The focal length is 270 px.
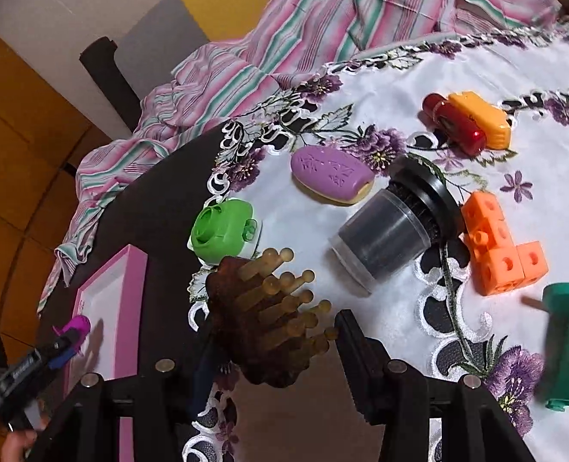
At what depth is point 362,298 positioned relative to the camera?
155 millimetres

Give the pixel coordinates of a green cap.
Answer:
[224,231]

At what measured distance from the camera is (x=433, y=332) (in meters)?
0.123

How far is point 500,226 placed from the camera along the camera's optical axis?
0.378ft

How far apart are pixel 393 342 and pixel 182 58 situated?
99.5 centimetres

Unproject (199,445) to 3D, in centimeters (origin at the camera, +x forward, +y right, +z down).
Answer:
(14.5, -6.5, 16.3)

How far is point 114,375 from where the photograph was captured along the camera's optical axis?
0.601ft

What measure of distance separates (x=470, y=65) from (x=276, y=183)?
0.288 meters

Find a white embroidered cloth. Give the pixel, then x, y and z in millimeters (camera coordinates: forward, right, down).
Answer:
(390,53), at (298, 153, -260)

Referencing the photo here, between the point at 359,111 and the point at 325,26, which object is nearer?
the point at 359,111

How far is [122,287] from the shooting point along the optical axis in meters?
0.248

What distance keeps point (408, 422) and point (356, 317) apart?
0.341ft

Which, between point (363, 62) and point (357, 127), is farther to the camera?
point (363, 62)

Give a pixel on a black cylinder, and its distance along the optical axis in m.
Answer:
[394, 233], 0.125 m

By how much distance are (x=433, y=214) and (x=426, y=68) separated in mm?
247

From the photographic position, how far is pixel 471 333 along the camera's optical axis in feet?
0.365

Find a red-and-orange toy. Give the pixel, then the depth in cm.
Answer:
(467, 121), 15.9 cm

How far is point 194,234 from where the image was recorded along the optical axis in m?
0.218

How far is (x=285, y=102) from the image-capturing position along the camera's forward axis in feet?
1.069

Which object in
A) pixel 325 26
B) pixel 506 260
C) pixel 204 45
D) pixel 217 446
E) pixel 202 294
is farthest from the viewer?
pixel 204 45

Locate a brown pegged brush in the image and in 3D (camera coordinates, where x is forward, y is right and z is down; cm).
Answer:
[269, 319], at (9.6, -0.6, 3.3)

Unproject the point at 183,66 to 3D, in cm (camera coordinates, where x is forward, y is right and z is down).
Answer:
(65.1, -30.3, -50.6)
